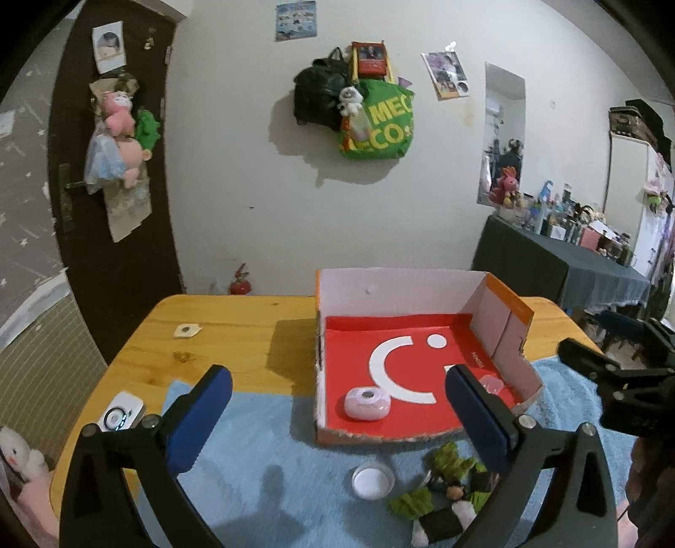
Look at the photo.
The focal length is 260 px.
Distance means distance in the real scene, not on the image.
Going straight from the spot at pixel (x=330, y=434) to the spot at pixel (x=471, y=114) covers 148 cm.
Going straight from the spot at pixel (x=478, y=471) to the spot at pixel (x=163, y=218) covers 162 cm.
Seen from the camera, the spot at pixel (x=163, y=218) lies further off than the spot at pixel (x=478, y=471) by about 99 cm.
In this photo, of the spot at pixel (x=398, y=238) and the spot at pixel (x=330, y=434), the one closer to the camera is the spot at pixel (x=330, y=434).
